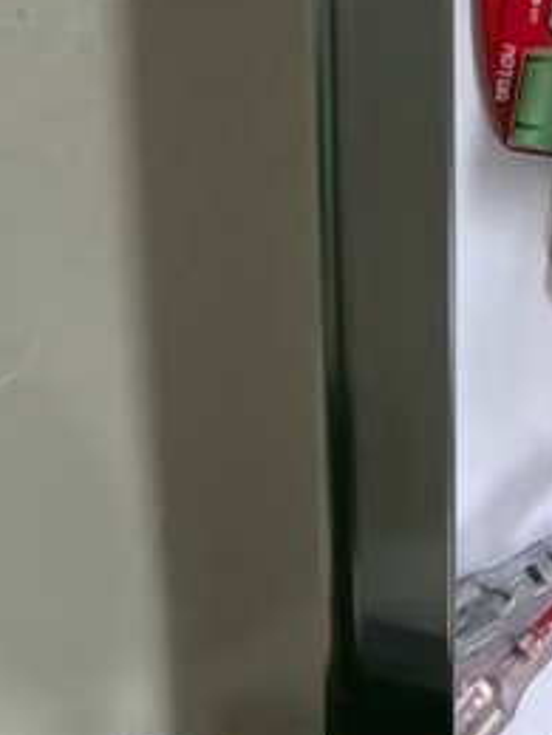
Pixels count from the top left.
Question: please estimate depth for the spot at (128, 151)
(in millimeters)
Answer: It's about 109 mm away.

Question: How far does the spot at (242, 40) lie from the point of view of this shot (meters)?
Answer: 0.110 m.

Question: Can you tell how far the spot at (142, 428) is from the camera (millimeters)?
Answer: I'd say 118 mm.

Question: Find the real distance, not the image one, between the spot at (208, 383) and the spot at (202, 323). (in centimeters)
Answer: 0.7 cm or so.

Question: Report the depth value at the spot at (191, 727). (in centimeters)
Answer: Maybe 13.0 cm.

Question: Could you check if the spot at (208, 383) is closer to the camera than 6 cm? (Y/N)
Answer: N.

